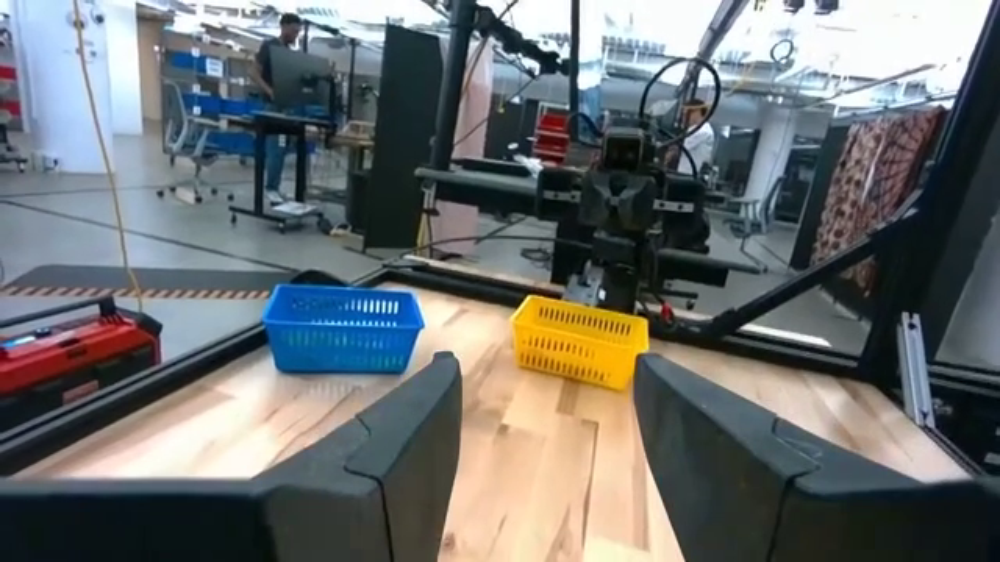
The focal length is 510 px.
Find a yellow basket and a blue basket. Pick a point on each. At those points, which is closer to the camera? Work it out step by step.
Yellow basket: at (582, 342), depth ≈ 54.6 cm
Blue basket: at (341, 330), depth ≈ 48.1 cm
Compare the depths: 48.1 < 54.6
Closer to the camera: blue basket
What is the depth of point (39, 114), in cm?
468.8
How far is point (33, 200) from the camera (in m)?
4.08
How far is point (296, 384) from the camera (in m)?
0.47
